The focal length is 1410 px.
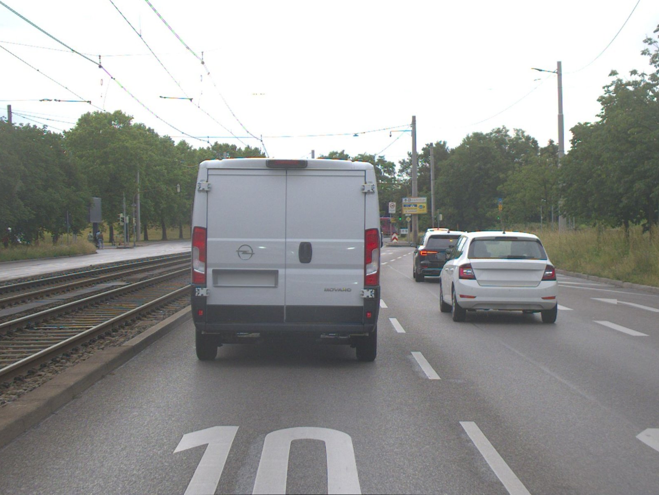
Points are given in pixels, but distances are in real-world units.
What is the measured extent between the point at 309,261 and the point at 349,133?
1.35 m

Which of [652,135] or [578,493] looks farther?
[652,135]

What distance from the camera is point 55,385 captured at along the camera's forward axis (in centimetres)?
1265

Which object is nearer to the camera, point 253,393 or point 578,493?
point 578,493

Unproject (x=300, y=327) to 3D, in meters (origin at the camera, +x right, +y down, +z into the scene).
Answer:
(-0.30, 0.81, 14.35)

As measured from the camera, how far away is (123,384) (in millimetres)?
13277

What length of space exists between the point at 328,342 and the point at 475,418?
3.44 metres

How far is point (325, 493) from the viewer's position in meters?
8.08

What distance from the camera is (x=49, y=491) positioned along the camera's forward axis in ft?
26.3

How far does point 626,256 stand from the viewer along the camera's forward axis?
4319 cm

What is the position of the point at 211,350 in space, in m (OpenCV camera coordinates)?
(-1.23, 1.07, 14.77)

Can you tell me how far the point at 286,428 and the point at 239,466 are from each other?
162 cm

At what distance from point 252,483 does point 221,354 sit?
6.47m

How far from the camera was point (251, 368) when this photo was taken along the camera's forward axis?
47.8ft

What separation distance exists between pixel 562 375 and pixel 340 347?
2.38 meters

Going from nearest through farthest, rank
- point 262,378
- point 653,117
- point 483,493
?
point 483,493 → point 262,378 → point 653,117

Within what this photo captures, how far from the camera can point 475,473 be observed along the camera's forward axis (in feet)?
28.8

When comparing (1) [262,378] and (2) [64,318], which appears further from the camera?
(2) [64,318]

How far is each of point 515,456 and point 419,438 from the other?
98 cm

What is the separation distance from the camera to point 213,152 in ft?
46.9

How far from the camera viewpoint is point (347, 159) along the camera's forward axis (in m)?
14.3

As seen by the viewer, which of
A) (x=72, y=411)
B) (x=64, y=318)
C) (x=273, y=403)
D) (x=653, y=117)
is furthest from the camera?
(x=653, y=117)

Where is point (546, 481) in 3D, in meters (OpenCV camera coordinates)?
(1.30, 1.39, 8.49)
